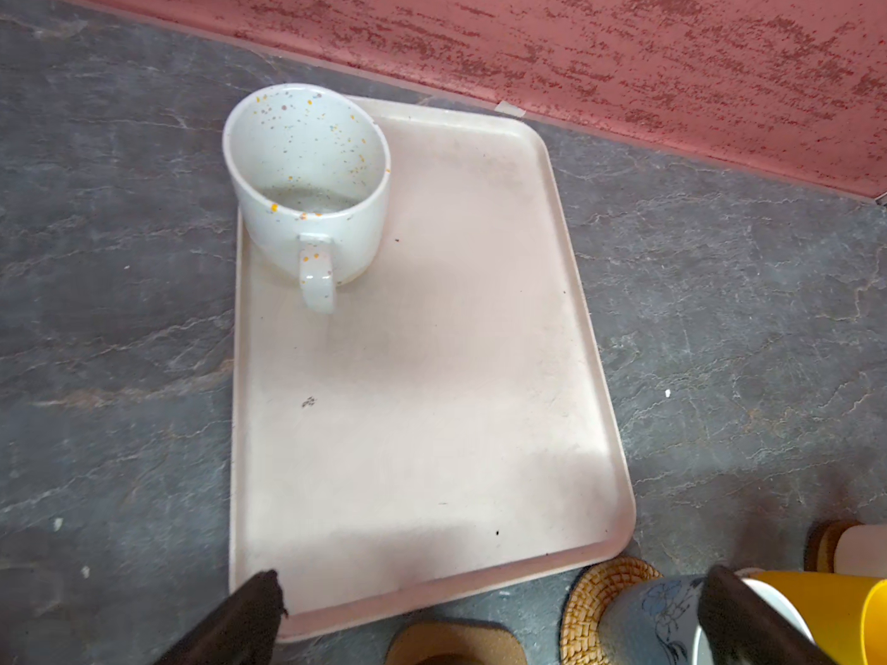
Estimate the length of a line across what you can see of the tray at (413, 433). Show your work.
Physical size ~ 27.8 cm
Opposite edges: (233, 392), (586, 303)
Apparent size = sqrt((586 - 233)**2 + (392 - 303)**2) = 364 px
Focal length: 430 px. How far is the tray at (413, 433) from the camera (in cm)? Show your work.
Distance from the camera = focal length * physical size / apparent size = 430 * 27.8 / 364 = 32.8 cm
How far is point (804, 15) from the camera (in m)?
0.405
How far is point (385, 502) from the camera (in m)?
0.283
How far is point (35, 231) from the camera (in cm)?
27.7
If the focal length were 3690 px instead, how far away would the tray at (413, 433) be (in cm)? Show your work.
Distance from the camera = focal length * physical size / apparent size = 3690 * 27.8 / 364 = 281.8 cm
